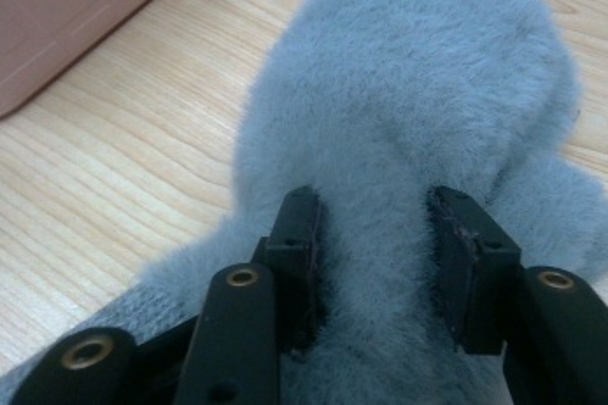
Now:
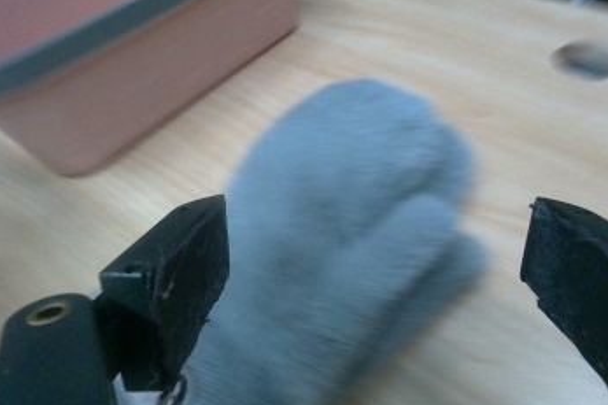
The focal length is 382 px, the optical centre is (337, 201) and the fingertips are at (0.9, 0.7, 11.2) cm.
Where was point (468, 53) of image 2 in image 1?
out of view
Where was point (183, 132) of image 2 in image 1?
[131, 50]
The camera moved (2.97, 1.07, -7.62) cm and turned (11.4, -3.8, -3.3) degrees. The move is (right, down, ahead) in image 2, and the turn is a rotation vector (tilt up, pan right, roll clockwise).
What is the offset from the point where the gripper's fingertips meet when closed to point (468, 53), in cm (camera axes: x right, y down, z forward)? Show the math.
Same point in image 1: out of view, so can't triangulate
Depth: about 31.8 cm
Right of the camera = (x - centre x) * depth / focal length = (468 - 337) * 31.8 / 382 = 10.9 cm
Down from the camera = (y - centre y) * depth / focal length = (53 - 201) * 31.8 / 382 = -12.3 cm
From the fingertips = (right, down, depth) - fingertips = (10.9, -12.3, 31.8) - (0.9, 0.7, 11.2) = (10.0, -13.0, 20.6) cm
Would closing now pinch that exact spot? no
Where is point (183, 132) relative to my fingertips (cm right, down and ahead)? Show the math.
Same point in image 1: (131, 50)
Lens distortion: small
Without the rotation = (131, 50) rotated by (-11.4, 3.8, 3.3) degrees = (179, 126)
Disparity in y = 126 - 132 = -6 px, too small to triangulate
Depth: about 28.4 cm
Right of the camera = (x - centre x) * depth / focal length = (183 - 337) * 28.4 / 382 = -11.4 cm
Down from the camera = (y - centre y) * depth / focal length = (132 - 201) * 28.4 / 382 = -5.1 cm
From the fingertips = (right, down, depth) - fingertips = (-11.4, -5.1, 28.4) - (0.9, 0.7, 11.2) = (-12.3, -5.8, 17.2) cm
Would closing now pinch that exact spot? no
